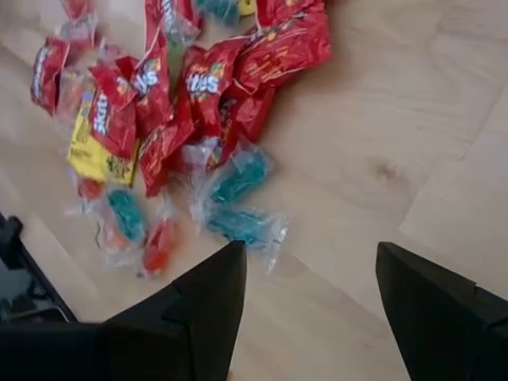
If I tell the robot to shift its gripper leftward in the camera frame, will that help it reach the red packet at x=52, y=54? yes
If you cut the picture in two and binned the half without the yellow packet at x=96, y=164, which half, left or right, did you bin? right
